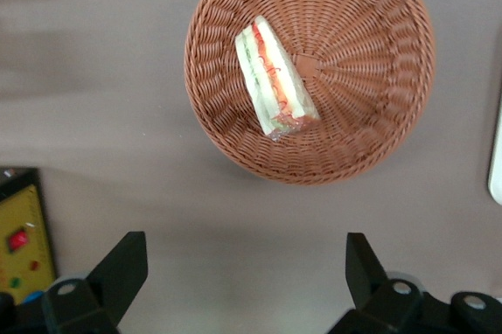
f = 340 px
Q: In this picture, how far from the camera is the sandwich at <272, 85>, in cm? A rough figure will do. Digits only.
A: 36
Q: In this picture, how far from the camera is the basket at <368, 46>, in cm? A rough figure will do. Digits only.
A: 42
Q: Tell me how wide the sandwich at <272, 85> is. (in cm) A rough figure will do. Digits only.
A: 6
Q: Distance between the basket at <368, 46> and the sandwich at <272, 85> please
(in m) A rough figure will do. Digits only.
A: 0.15
